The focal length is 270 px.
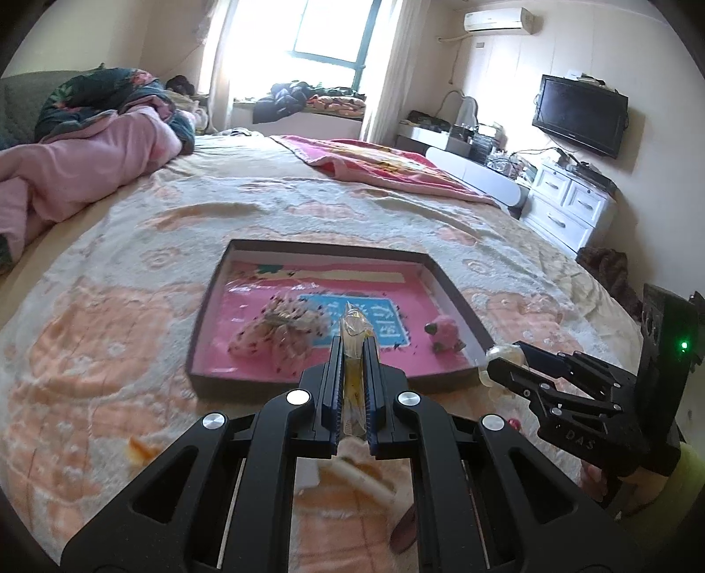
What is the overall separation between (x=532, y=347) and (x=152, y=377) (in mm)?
339

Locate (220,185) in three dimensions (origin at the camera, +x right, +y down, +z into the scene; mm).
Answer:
(-337, -246, 613)

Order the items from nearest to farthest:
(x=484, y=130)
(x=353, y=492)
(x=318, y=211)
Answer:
(x=353, y=492) < (x=318, y=211) < (x=484, y=130)

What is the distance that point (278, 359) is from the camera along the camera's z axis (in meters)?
0.228

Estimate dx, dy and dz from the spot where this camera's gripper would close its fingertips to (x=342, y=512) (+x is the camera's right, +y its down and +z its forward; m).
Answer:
(-0.006, 0.126, 0.007)

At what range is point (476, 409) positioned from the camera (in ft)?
0.758

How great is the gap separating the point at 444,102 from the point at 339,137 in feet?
4.386

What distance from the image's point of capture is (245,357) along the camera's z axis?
237 millimetres

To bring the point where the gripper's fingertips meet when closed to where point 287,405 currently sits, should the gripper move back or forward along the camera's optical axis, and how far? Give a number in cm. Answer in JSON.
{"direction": "back", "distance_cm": 6.2}

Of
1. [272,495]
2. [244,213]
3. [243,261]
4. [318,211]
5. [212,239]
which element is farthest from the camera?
[318,211]

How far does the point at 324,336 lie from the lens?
0.887 ft

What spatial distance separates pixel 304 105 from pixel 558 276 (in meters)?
2.696

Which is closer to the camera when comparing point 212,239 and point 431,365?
point 431,365

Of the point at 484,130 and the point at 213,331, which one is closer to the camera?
the point at 213,331

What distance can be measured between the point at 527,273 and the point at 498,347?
0.443m

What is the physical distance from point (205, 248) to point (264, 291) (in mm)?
153

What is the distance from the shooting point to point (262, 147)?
1144mm

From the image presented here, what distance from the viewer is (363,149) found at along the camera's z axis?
1509 millimetres

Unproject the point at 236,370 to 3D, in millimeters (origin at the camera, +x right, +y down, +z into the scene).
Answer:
(-105, 82, 223)

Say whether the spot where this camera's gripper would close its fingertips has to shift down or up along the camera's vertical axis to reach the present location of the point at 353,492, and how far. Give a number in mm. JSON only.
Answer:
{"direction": "down", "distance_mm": 118}

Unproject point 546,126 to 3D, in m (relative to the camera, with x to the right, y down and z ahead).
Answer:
(1.466, -1.160, 1.400)

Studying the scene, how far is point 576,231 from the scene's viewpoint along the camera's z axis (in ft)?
3.872

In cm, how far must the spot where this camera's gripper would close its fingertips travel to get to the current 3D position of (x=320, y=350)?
13.8

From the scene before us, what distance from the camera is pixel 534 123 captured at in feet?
4.902

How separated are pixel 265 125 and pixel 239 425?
9.388 feet

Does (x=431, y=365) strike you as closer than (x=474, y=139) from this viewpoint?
Yes

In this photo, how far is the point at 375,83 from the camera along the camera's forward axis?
2.356 m
